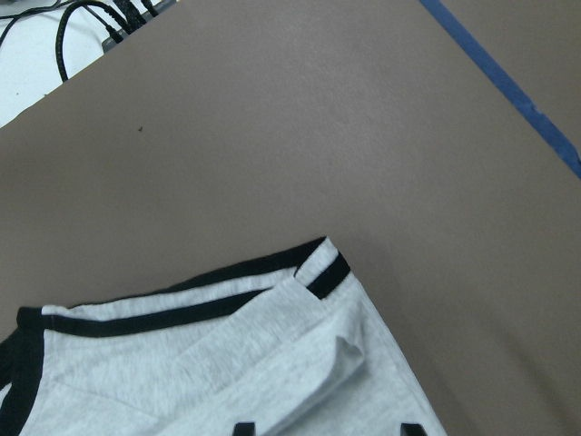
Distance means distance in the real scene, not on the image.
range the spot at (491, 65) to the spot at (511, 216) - 0.098 m
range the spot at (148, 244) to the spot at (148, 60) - 0.145 m
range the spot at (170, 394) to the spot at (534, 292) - 0.218 m
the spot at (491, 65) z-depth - 0.263 m
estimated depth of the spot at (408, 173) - 0.259 m
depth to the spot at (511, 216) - 0.240 m
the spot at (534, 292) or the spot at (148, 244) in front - The spot at (534, 292)
